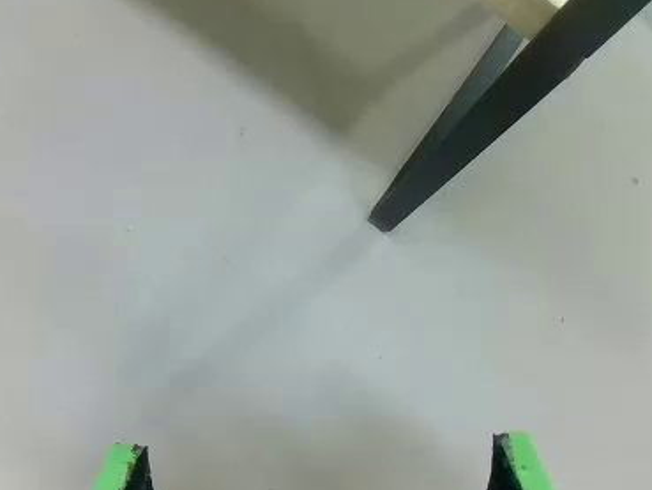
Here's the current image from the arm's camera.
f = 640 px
Which lies at a shorter distance from the camera: the surface at column 331, row 20 or the surface at column 177, row 407? the surface at column 177, row 407
What's the spatial distance between the surface at column 331, row 20 and the surface at column 271, row 168? about 8.0 centimetres
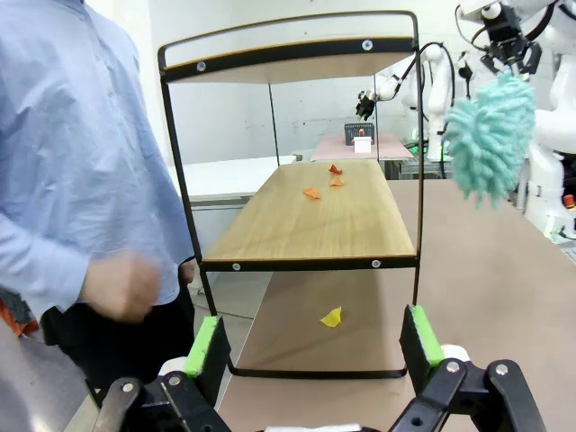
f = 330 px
Which lies at a shorter distance from the camera: the surface at column 355, row 61 or the surface at column 290, row 105? the surface at column 355, row 61
What's the spatial distance between the surface at column 221, row 296 and the surface at column 542, row 80? about 418.3 centimetres
